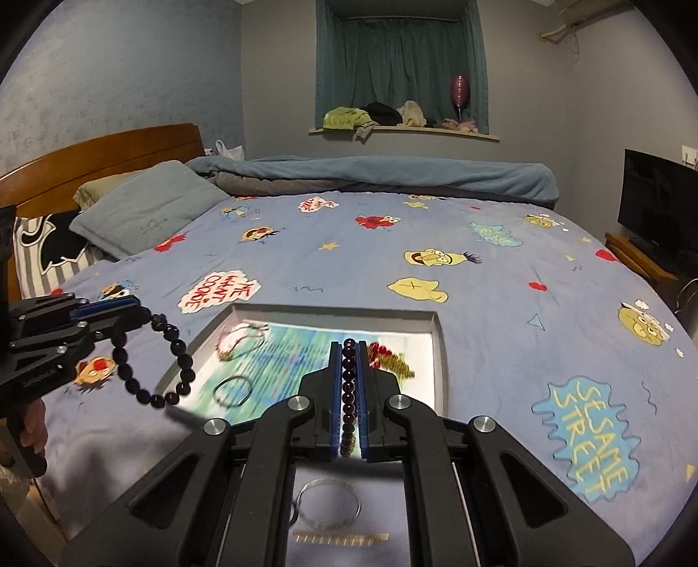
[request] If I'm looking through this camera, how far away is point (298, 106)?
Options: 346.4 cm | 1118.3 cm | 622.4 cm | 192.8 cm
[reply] 192.8 cm
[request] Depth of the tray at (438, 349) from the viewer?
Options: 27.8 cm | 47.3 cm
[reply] 27.8 cm
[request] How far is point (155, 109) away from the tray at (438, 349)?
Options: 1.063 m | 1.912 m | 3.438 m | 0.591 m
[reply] 1.912 m
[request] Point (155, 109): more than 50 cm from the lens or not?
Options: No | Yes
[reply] Yes
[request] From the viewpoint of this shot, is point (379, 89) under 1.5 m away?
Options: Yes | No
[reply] No
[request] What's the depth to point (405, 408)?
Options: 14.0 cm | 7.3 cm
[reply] 7.3 cm
